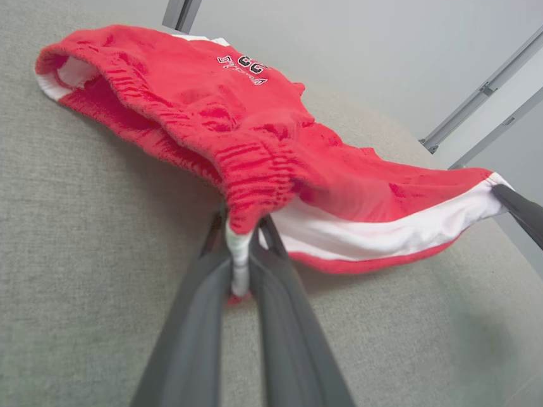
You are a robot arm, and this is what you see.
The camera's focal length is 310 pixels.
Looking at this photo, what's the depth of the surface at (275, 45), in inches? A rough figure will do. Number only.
29

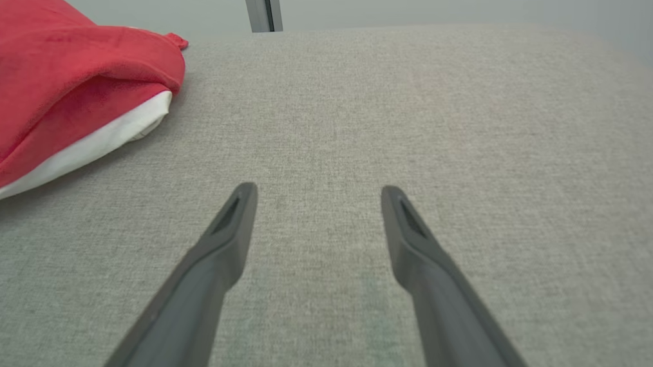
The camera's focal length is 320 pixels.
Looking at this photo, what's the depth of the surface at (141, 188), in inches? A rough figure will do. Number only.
7

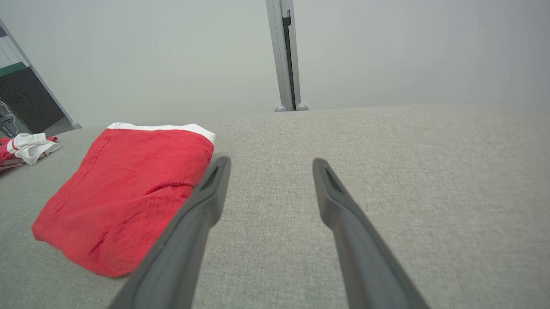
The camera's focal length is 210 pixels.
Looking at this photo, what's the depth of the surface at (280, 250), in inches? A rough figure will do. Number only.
7

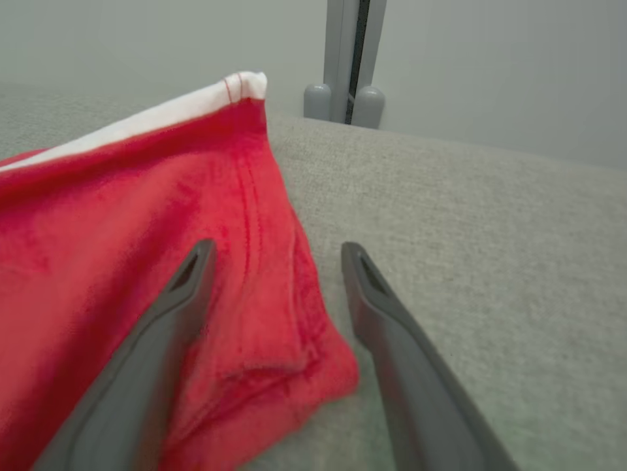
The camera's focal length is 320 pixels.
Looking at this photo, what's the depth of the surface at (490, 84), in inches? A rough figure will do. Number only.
15

